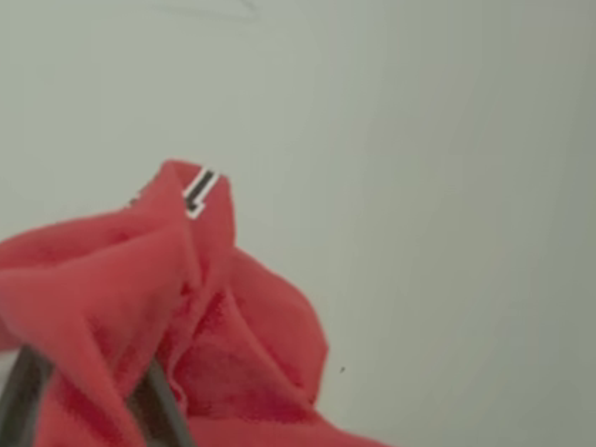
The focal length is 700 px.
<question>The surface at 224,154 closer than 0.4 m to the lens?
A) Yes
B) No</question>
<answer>B) No</answer>
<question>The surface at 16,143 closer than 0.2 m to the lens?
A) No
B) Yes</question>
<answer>A) No</answer>
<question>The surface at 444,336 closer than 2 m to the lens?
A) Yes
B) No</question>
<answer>A) Yes</answer>
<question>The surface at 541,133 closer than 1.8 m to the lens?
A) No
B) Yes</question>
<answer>B) Yes</answer>
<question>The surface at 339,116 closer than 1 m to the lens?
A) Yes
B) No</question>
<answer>A) Yes</answer>
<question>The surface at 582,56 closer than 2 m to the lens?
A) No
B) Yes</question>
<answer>B) Yes</answer>
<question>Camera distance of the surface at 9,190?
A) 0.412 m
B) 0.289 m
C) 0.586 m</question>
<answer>A) 0.412 m</answer>
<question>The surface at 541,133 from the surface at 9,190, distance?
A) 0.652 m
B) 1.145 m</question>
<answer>A) 0.652 m</answer>
